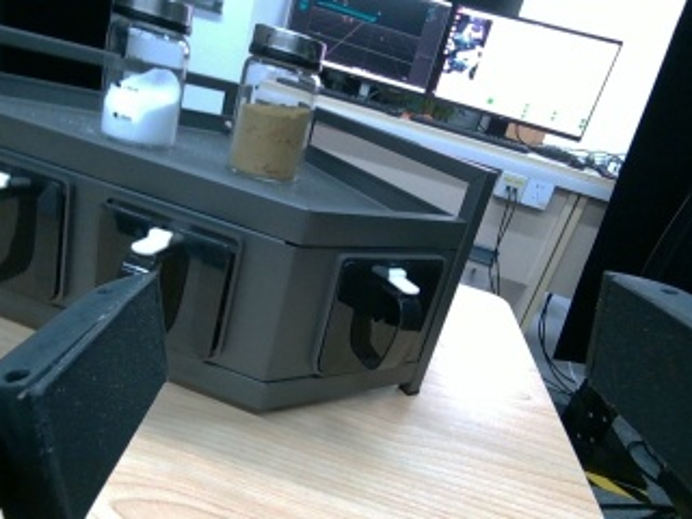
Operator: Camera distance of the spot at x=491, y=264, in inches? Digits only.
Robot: 64.0
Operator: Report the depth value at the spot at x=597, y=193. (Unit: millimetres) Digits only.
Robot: 1491
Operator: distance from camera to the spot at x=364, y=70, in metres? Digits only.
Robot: 2.029
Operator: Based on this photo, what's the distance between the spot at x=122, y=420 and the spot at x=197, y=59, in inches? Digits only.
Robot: 80.0
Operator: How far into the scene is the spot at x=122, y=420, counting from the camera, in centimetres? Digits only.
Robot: 7.8
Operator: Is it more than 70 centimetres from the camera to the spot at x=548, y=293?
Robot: yes
